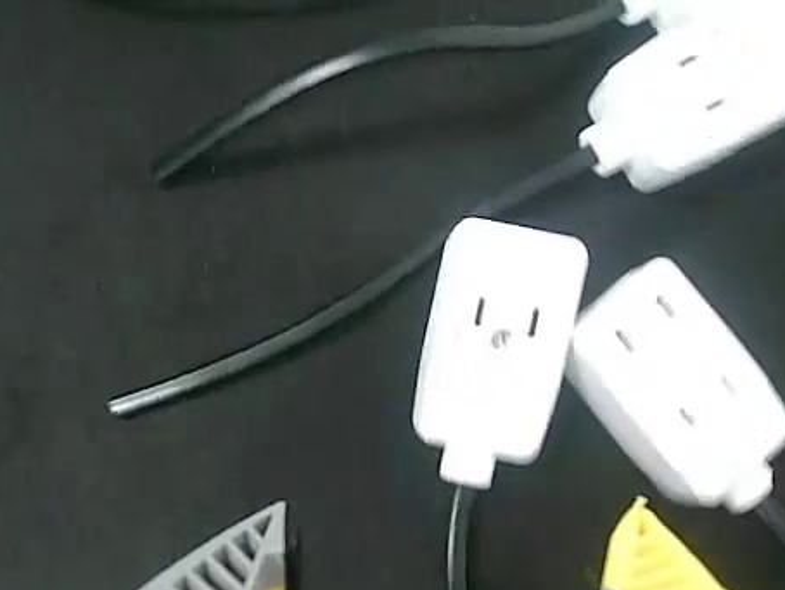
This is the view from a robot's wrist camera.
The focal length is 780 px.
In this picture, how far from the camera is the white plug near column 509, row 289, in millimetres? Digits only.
173

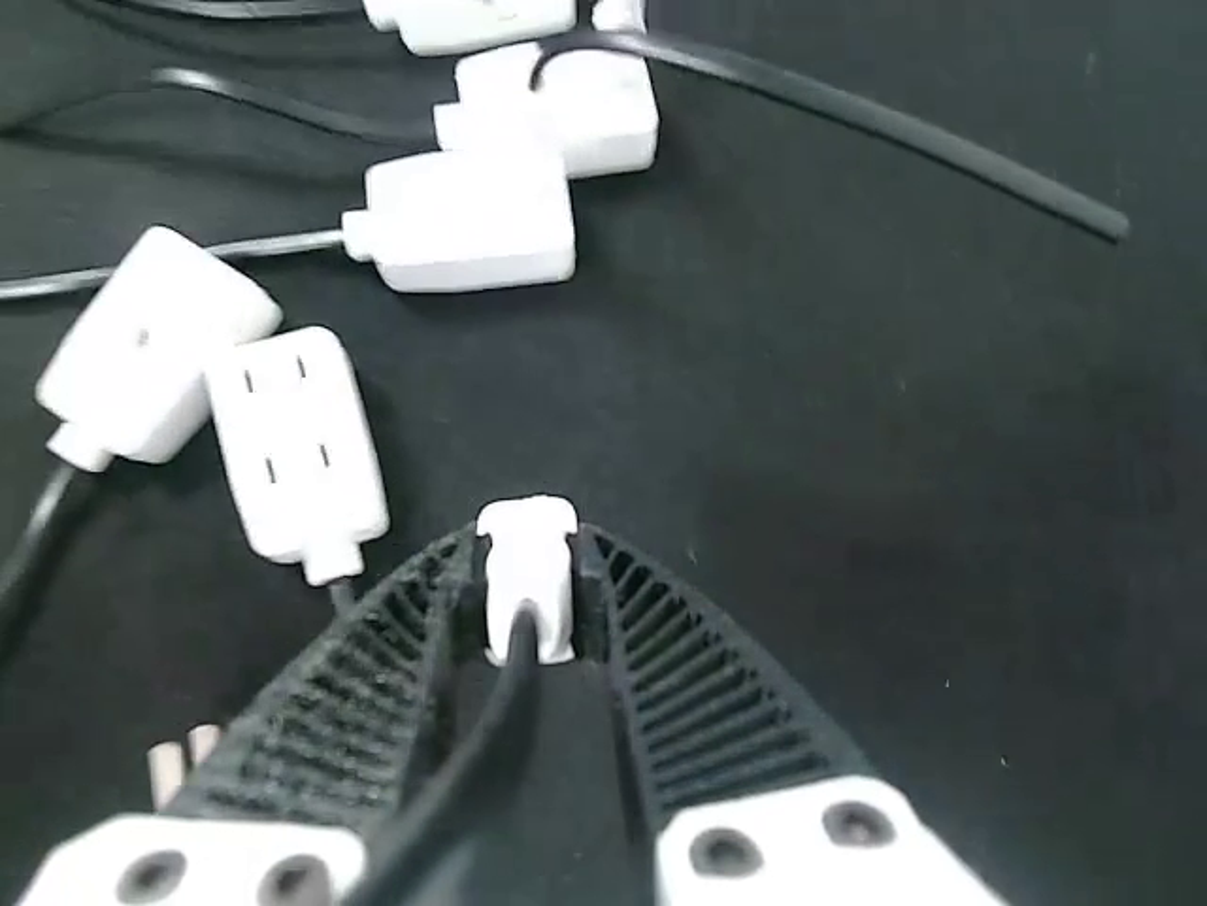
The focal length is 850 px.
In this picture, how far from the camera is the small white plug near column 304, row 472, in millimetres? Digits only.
187

